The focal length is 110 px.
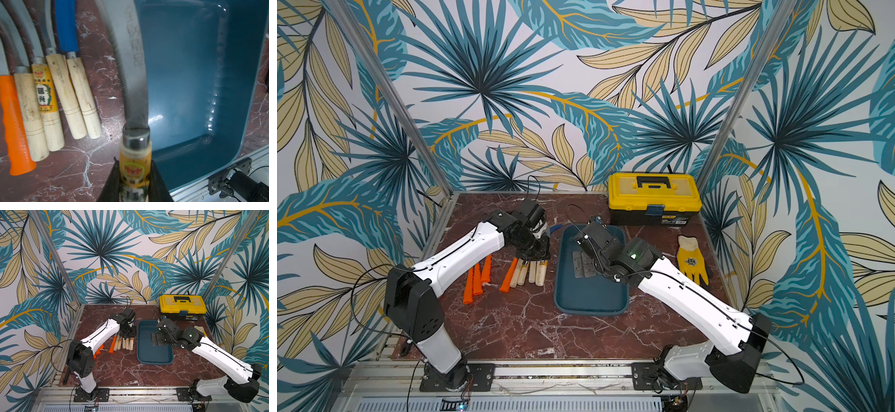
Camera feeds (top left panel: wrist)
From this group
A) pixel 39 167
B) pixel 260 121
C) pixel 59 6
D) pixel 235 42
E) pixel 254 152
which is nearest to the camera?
pixel 59 6

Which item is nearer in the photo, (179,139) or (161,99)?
(161,99)

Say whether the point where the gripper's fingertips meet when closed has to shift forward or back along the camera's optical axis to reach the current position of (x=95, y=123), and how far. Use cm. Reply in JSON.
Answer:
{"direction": "forward", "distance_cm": 9.9}

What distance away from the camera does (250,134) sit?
0.403 meters

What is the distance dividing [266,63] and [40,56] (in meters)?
0.564

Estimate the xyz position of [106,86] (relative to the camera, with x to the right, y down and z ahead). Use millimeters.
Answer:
(-52, -25, 209)

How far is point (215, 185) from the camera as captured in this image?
38.6 cm

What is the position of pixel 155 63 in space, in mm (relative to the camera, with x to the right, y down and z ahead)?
(40, -68, 221)

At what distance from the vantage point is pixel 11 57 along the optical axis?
159mm

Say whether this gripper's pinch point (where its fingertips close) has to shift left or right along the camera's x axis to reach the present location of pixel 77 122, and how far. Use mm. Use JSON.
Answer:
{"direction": "left", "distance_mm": 94}

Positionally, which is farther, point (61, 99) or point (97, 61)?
point (97, 61)

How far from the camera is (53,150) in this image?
0.600ft

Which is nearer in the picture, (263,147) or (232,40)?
(232,40)

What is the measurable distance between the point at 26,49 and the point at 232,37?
14.86 inches

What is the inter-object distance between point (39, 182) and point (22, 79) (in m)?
0.179

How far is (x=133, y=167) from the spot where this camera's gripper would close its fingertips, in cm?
3.1

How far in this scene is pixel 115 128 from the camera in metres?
0.233

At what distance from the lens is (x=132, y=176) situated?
70mm

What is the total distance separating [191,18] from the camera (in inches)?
8.84

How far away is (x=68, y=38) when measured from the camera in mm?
166

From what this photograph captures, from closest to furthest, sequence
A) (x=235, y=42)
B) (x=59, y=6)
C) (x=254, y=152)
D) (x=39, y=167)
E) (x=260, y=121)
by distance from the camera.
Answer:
1. (x=59, y=6)
2. (x=39, y=167)
3. (x=235, y=42)
4. (x=260, y=121)
5. (x=254, y=152)

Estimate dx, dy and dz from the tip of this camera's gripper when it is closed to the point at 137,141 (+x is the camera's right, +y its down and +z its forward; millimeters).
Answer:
(2, -29, -30)

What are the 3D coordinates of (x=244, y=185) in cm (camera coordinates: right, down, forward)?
(34.4, 24.8, 35.3)

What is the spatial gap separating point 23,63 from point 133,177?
20.0 centimetres

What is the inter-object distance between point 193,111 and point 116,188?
0.881ft

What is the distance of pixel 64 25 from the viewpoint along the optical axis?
162 mm

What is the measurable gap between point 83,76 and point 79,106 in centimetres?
4.8
